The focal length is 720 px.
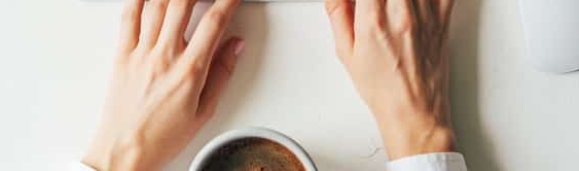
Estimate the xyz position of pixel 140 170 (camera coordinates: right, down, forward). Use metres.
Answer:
(-0.14, 0.08, 0.68)

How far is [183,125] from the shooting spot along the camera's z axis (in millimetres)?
684

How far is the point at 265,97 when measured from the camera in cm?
71

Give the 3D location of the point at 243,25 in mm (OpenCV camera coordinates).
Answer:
(-46, -60, 714)

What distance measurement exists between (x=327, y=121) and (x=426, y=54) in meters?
0.12

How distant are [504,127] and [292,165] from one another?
231mm

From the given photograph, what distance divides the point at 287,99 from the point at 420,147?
0.44ft

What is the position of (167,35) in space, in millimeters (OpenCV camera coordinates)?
(-117, -48, 685)

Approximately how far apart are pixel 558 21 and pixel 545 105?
9cm

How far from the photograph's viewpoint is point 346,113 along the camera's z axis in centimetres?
71

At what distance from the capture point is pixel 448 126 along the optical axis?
0.70 meters

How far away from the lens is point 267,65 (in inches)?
28.1

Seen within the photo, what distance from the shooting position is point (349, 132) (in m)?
0.71

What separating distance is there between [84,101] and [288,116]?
204mm

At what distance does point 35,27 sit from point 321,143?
12.1 inches

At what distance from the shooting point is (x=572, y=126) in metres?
0.73

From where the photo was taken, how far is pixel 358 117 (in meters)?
0.72

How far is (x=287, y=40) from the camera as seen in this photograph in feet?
2.34
